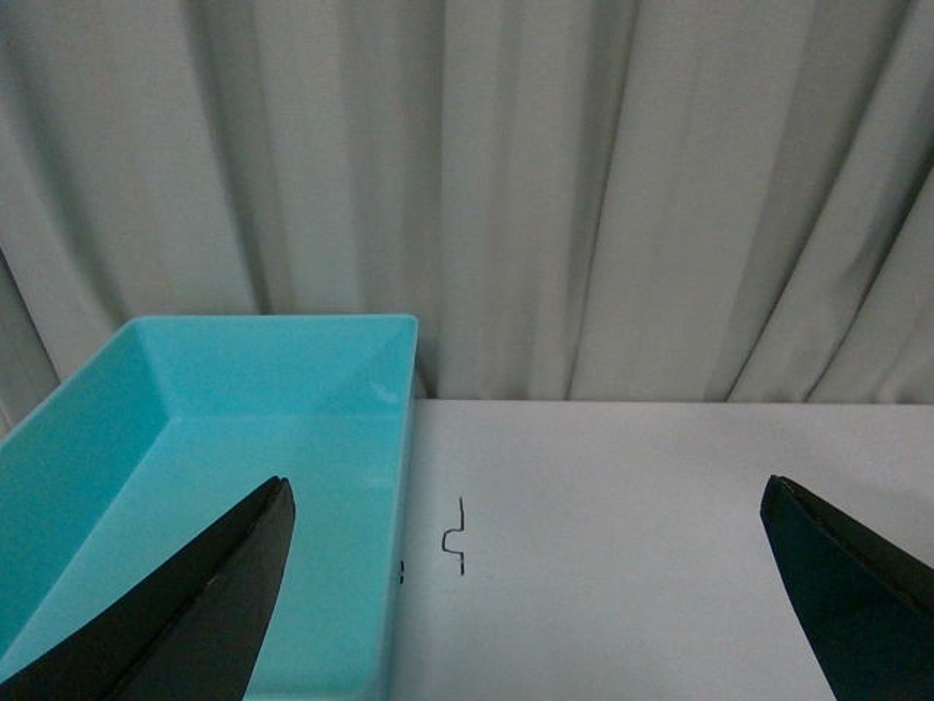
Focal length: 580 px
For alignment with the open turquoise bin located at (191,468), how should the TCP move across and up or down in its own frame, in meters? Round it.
The alignment correction needed for the open turquoise bin located at (191,468) in the gripper's frame is 0.23 m to the left and 0.24 m down.

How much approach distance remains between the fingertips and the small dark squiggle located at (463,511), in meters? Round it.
Estimated 0.25 m.

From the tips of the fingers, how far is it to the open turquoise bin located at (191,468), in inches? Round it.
Distance is 18 in.

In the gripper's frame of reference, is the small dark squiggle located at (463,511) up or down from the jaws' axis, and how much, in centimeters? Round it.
The up/down move of the end effector in its own frame that lines it up with the small dark squiggle located at (463,511) is 25 cm down.

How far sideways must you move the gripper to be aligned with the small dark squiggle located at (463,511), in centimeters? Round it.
1 cm to the left to line up with the small dark squiggle located at (463,511).

